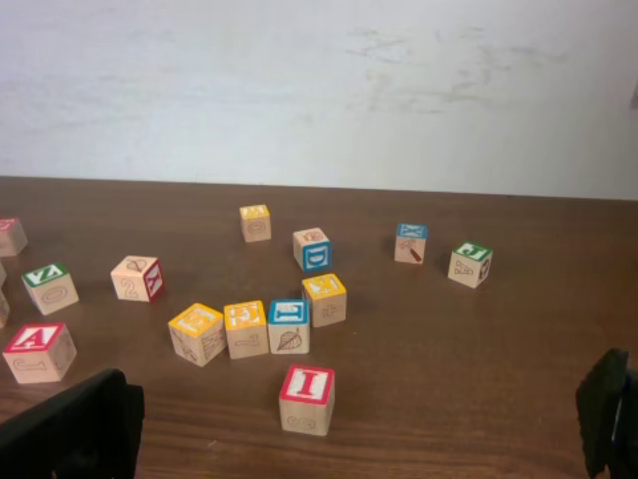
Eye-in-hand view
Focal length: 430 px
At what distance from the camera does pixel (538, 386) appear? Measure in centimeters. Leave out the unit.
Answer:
30.6
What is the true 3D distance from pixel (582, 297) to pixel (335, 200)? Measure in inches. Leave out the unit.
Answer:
12.6
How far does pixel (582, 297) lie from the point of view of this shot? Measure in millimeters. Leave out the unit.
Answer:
396
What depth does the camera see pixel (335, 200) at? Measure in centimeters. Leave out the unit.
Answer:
59.2
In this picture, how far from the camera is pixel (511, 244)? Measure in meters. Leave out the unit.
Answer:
0.484
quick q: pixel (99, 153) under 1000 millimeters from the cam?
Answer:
Yes
